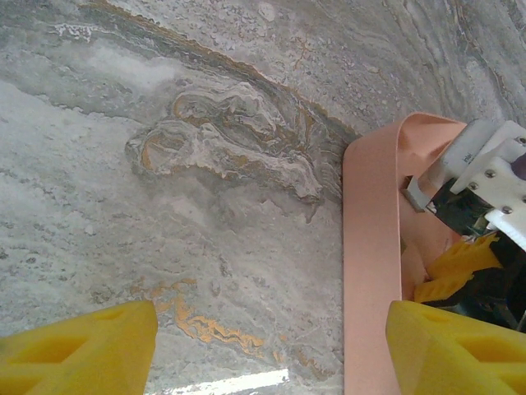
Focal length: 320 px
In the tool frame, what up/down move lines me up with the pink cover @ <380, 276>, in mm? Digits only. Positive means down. 35
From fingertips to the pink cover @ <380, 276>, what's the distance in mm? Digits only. 91
